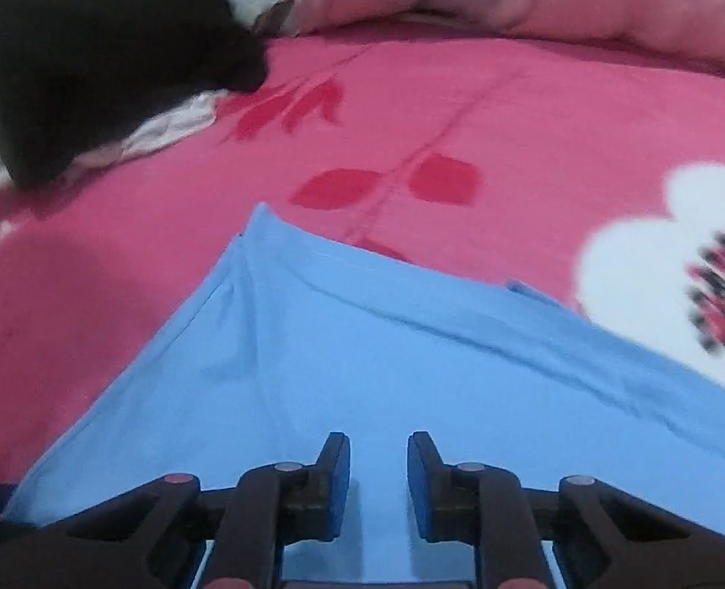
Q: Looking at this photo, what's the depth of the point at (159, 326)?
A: It's about 0.291 metres away.
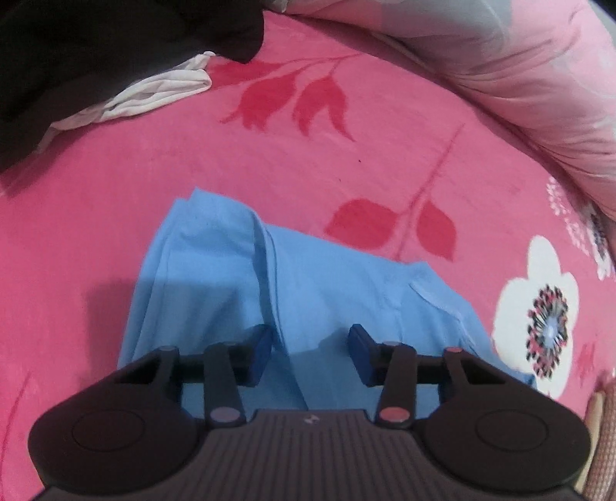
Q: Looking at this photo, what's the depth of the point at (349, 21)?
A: It's about 0.237 metres away.
